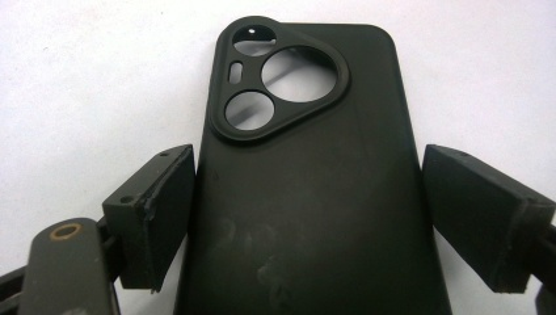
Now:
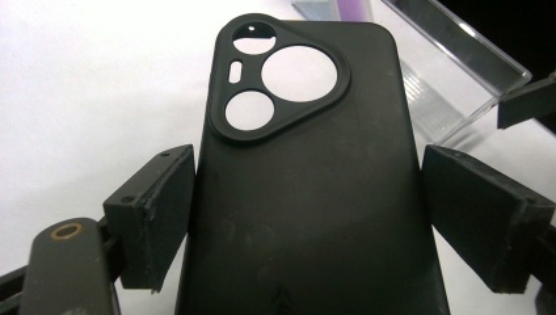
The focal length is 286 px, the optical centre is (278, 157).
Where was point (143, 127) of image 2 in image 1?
[531, 89]
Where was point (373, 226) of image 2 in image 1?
moved
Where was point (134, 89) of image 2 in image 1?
[468, 37]
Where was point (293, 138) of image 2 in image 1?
moved
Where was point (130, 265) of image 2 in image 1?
on the gripper
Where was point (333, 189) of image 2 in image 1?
moved
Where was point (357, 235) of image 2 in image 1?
moved
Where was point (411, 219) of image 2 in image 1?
on the gripper
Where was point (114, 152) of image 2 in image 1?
[531, 137]
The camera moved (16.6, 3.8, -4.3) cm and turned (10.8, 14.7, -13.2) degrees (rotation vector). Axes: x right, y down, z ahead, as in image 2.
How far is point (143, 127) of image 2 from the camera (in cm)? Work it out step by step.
Match in image 1: (531, 89)
Lens distortion: small
Corrected for the turn = (531, 89) rotated by (-10.8, -14.7, 13.2) degrees = (423, 192)
Shift in x = 423 - 143 = 280 px
Pixels from centre = 423 - 278 = 145 px
Depth = (focal length * move right - pixels from centre * move ahead) / shift = (286 * 16.6 - 145 * (-4.3)) / 280 = (4747.6 - (-623.5)) / 280 = 5371.1 / 280 = 19.2 cm
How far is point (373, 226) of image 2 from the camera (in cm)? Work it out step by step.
Match in image 1: it moved, so can't triangulate
Depth by eye: about 7.8 cm
